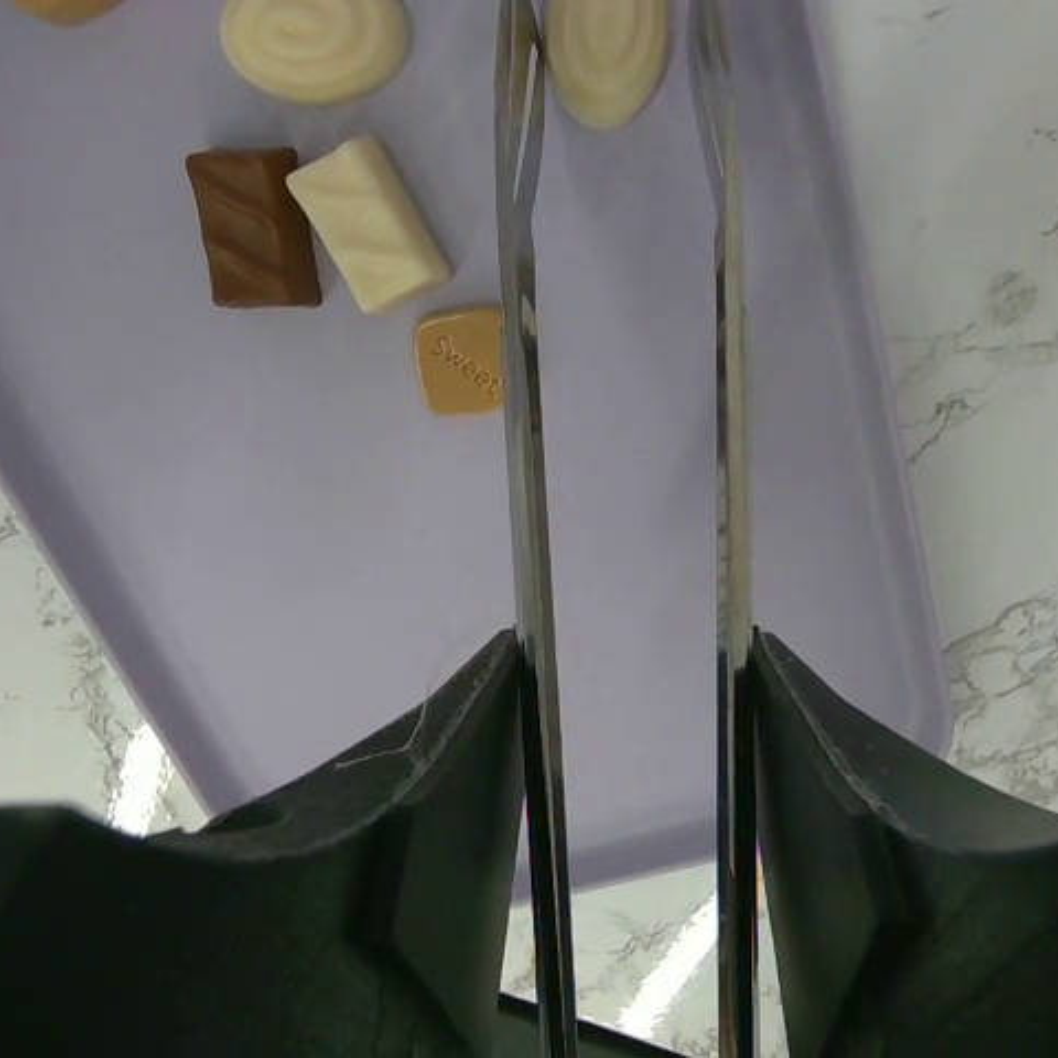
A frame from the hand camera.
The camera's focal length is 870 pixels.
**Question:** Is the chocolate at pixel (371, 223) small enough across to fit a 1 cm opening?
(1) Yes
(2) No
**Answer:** (2)

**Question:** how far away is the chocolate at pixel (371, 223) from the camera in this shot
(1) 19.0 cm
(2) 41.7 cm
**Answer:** (1)

